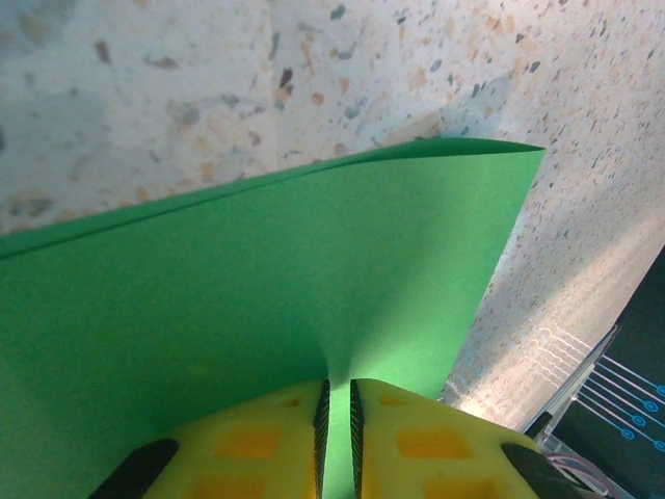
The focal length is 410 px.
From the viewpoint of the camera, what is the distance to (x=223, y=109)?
4.7 centimetres

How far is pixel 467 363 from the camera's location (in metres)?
0.163

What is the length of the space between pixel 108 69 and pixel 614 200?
224mm

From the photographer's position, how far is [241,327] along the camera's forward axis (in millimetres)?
63

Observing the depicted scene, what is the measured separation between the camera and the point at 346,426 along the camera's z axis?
10.8cm

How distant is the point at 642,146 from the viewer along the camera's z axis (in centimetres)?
18.2

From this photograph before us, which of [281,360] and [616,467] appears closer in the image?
[281,360]

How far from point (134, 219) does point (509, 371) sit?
0.762 ft

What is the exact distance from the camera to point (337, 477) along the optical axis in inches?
5.02

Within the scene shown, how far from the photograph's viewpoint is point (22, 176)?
0.122 ft

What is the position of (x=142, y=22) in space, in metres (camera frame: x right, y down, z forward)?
(-0.018, -0.021, 0.038)

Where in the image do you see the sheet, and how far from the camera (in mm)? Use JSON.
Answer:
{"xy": [260, 281], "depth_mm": 61}

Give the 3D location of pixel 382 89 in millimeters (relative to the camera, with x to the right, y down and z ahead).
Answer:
(8, -24, 62)

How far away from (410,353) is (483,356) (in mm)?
82

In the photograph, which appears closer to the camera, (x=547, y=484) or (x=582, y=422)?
(x=547, y=484)

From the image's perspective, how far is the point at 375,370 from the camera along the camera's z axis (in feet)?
0.331

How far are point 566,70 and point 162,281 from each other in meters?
0.103
